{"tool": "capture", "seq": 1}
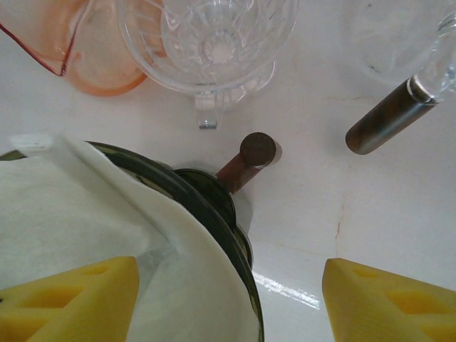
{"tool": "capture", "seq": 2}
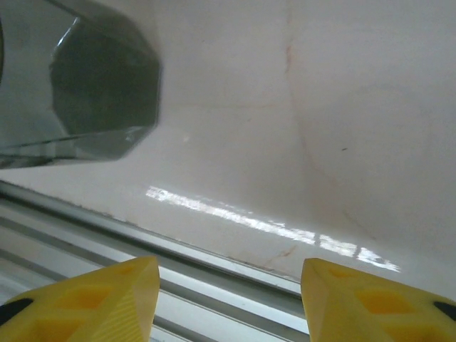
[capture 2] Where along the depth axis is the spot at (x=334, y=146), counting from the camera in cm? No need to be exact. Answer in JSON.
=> {"answer_cm": 14}
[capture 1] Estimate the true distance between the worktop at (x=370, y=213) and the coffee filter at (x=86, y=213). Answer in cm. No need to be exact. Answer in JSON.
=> {"answer_cm": 22}
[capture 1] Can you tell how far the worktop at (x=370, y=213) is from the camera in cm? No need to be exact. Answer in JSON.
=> {"answer_cm": 23}
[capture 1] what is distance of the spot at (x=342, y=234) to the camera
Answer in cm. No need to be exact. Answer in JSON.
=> {"answer_cm": 23}
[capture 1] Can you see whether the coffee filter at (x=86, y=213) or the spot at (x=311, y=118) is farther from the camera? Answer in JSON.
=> {"answer": "spot at (x=311, y=118)"}
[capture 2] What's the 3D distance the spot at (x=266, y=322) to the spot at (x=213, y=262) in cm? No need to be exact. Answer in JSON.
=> {"answer_cm": 5}
